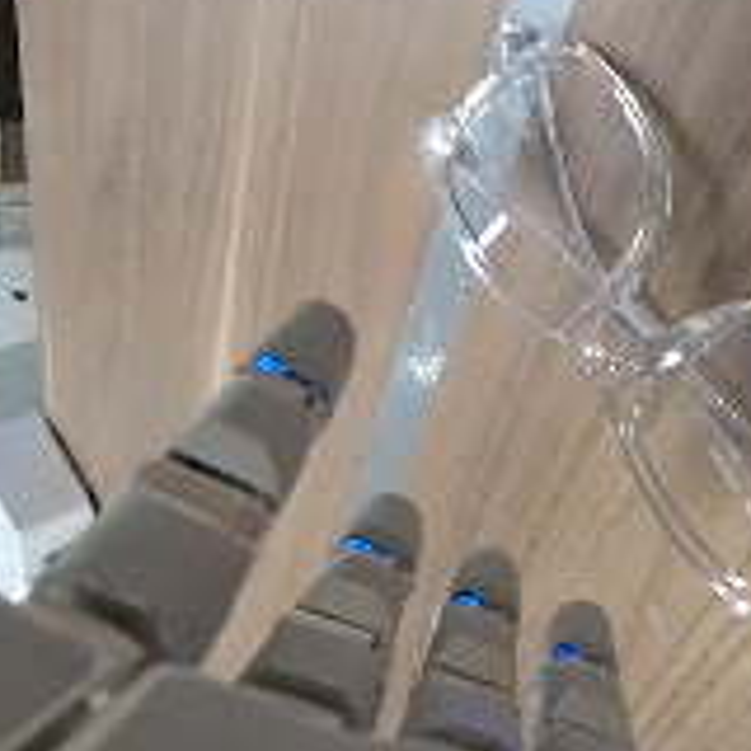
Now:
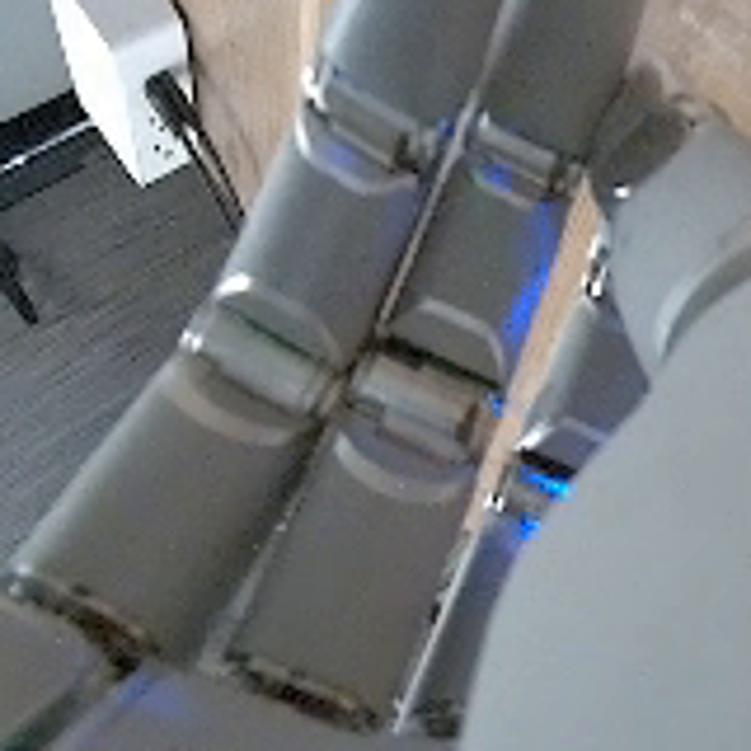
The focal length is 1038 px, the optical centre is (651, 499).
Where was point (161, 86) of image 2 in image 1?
[64, 558]
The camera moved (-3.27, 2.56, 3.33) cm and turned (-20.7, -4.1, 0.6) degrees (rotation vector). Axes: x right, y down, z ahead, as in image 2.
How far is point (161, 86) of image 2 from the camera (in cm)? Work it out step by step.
Match in image 1: (64, 558)
Lens distortion: small, but non-square pixels can throw off triangulation
Depth ≈ 60.9 cm
